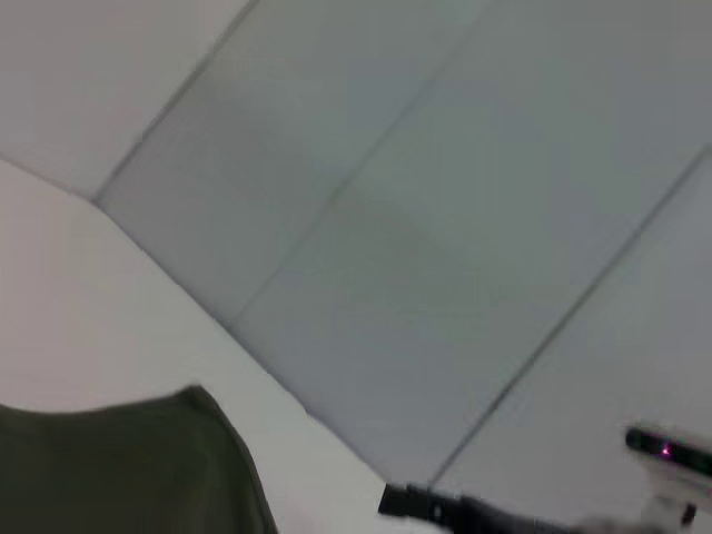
What distance is the point at <75, 247> from the camera at?
1. 24.6 inches
2. 12.2 inches
3. 17.4 inches
4. 34.9 inches
Answer:
4
What is the true 3D distance from the point at <377, 498> to the point at <530, 62>?
1. 46.4 inches
2. 6.7 inches
3. 24.3 inches
4. 12.7 inches
Answer:
3
Is the point at <347, 354> nearer to the camera than the point at <104, 439>, or the other way round?
1. the point at <347, 354>
2. the point at <104, 439>
Answer:
2
Of the two, the point at <530, 62> and the point at <676, 386>, which is closest to the camera?
1. the point at <530, 62>
2. the point at <676, 386>
Answer:
2
